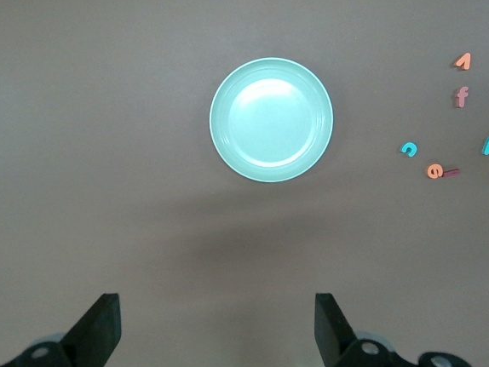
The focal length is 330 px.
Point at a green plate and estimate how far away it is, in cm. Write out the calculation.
Position in the image: (272, 119)
Opposite edges: (209, 120), (333, 120)
Span in the image = 333 - 209 = 124 px
True span ≈ 19.9 cm
Distance from the camera = focal length · true span / span in the image = 330 · 19.9 / 124 = 53.0 cm
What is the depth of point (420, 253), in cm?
59.1
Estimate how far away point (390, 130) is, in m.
0.554
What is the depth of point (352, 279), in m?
0.600
